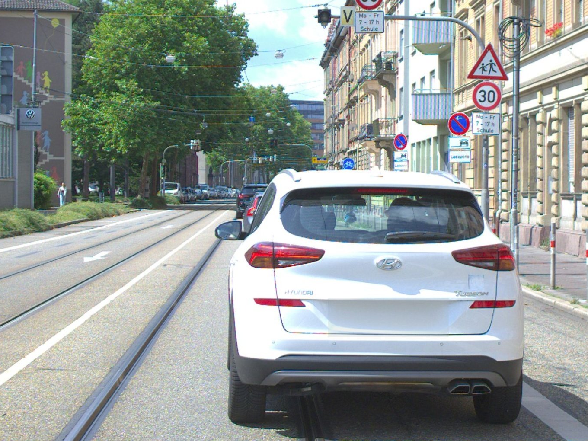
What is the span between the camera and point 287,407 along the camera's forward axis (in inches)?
357

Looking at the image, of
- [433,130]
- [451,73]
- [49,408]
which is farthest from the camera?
[433,130]

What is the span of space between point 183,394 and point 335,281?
310cm

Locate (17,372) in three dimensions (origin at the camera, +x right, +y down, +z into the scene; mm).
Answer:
(-2242, 1226, 12053)

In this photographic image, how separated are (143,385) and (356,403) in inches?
136

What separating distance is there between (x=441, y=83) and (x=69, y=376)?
50.0m

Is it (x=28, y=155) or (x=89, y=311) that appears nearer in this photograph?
(x=89, y=311)

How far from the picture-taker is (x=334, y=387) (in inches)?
328

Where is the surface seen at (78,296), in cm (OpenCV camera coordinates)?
(-296, 103, 2032)

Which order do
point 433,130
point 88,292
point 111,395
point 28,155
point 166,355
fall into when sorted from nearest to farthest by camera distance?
point 111,395
point 166,355
point 88,292
point 433,130
point 28,155

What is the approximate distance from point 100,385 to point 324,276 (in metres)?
3.72

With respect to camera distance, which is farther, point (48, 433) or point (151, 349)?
point (151, 349)

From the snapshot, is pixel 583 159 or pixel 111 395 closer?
pixel 111 395

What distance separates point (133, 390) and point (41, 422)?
186 centimetres

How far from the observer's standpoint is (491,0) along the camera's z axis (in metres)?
47.0

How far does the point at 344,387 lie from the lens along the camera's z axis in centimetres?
832

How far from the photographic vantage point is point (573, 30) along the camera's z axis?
113 feet

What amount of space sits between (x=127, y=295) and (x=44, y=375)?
8518 millimetres

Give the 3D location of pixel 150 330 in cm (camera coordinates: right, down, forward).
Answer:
(-155, 117, 1597)

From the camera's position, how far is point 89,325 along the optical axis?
16142mm

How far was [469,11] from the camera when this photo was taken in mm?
52831

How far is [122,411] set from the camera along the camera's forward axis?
405 inches

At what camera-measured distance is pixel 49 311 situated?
58.8 ft
